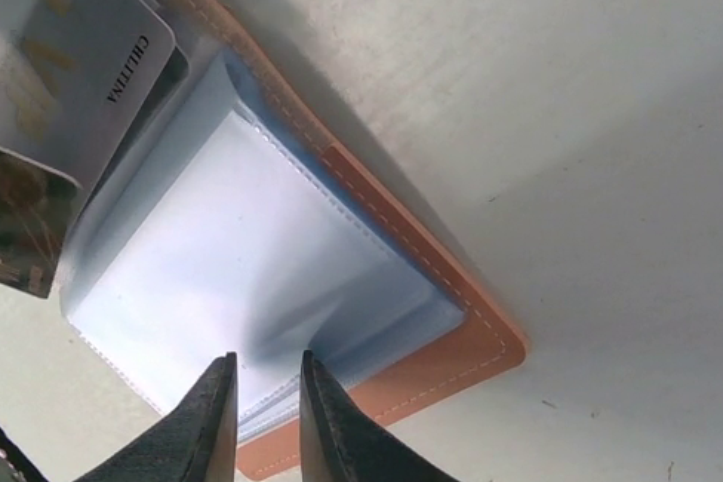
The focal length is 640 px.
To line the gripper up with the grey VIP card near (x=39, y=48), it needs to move 0.049 m to the left.
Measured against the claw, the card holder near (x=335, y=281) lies right.
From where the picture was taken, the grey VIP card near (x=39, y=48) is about 0.137 m away.
